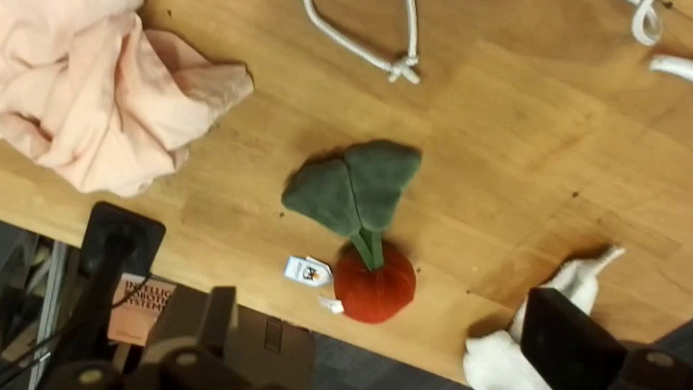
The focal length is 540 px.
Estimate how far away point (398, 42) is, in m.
0.410
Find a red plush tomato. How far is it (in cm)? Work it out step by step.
Position in the image: (374, 294)
Opposite edges: (334, 285), (415, 282)
Apparent size = sqrt((415 - 334)^2 + (285 - 282)^2) = 81 px
Actual size: about 7.9 cm
Distance = focal length * actual size / apparent size = 540 * 7.9 / 81 = 52.7 cm
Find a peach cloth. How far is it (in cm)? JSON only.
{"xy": [97, 92], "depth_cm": 39.2}
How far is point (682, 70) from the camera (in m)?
0.392
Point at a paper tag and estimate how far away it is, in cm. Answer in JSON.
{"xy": [305, 270], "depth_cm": 58.1}
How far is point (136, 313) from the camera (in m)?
1.167
